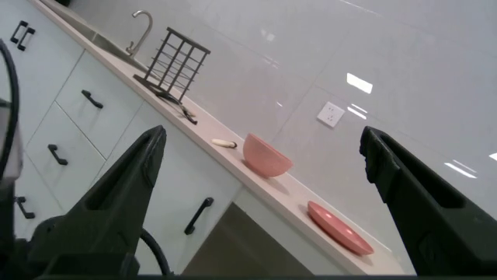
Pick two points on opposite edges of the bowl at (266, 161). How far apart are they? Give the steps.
True size ~ 12.4 cm
Endpoints: (243, 145), (283, 174)
Size in pixels = sqrt((283 - 243)**2 + (174 - 145)**2) = 49 px
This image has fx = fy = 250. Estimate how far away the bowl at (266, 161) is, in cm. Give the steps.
Distance = focal length * true size / size in pixels = 250 * 12.4 / 49 = 63.3 cm
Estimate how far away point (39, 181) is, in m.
0.871
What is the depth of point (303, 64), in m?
1.173
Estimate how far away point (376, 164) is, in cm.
10.8
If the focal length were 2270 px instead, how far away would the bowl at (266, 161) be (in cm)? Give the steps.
Distance = focal length * true size / size in pixels = 2270 * 12.4 / 49 = 574.4 cm
